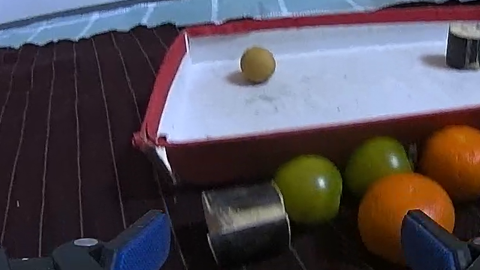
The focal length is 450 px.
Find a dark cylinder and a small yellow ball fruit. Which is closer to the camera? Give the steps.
Dark cylinder: at (245, 221), depth: about 18.5 cm
Small yellow ball fruit: at (257, 65), depth: about 35.0 cm
Comparison: 18.5 < 35.0
Answer: dark cylinder
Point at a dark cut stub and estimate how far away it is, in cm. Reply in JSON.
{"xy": [465, 47], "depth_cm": 34.9}
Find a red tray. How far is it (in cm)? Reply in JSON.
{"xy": [350, 146], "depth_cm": 23.7}
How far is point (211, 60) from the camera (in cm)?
40.0
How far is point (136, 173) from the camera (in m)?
0.264
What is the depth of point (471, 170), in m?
0.210
